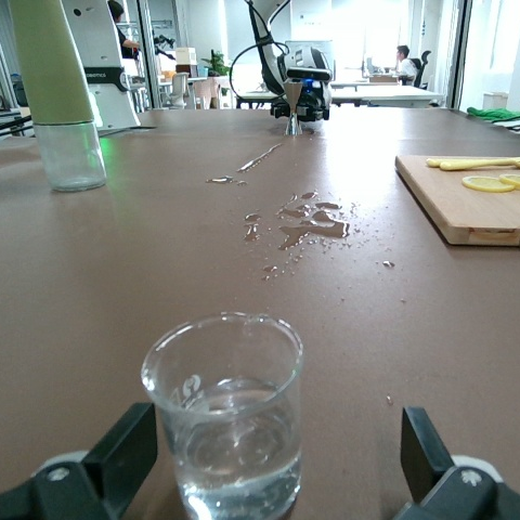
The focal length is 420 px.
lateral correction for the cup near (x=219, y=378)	left
